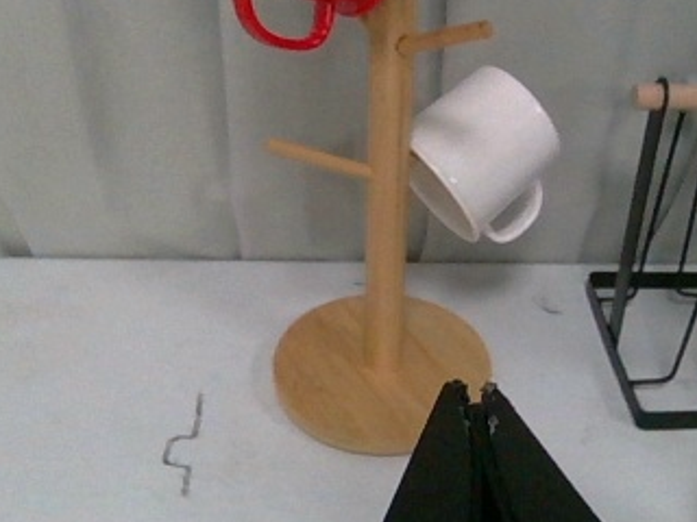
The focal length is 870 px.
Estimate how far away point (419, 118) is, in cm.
44.9
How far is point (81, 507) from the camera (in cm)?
42.9
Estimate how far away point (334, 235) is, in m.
0.587
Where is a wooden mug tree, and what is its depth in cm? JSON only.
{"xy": [362, 366], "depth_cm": 49.8}
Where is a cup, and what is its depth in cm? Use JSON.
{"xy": [484, 144], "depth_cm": 43.3}
